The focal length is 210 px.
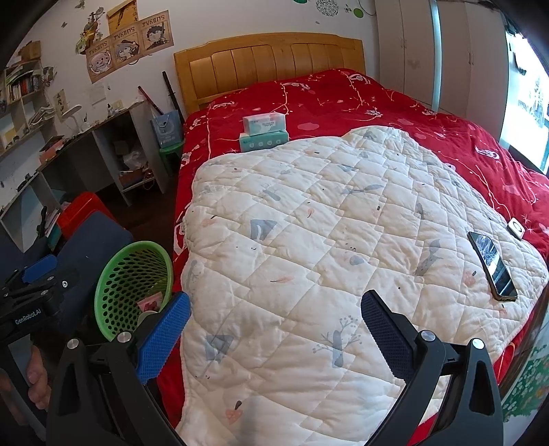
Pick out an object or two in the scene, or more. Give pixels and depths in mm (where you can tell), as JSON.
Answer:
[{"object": "white quilted blanket", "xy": [326, 247], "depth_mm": 316}, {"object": "phone", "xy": [492, 266]}, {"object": "bed", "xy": [395, 113], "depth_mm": 931}, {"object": "wooden headboard", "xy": [268, 65], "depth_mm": 1361}]

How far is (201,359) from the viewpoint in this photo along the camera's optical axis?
22.6 centimetres

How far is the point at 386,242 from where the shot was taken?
0.308 metres

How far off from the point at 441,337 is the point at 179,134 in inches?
75.33

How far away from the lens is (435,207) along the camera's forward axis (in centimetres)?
34.8

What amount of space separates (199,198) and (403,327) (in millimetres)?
467

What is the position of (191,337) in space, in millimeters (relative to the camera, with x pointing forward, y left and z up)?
(244, 111, -140)

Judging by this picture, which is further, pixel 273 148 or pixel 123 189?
pixel 123 189

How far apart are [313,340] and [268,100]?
1378mm

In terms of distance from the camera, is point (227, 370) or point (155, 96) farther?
point (155, 96)

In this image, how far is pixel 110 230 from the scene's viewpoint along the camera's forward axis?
578 mm

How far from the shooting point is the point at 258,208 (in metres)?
0.375

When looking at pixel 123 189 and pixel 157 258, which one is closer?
pixel 157 258

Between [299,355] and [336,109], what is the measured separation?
1170mm

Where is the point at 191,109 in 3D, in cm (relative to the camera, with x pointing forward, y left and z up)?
(144.7, 69.0, 103.8)

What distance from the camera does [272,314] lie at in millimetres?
237

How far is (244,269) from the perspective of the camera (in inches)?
11.40

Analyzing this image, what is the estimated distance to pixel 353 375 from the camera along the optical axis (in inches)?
6.51
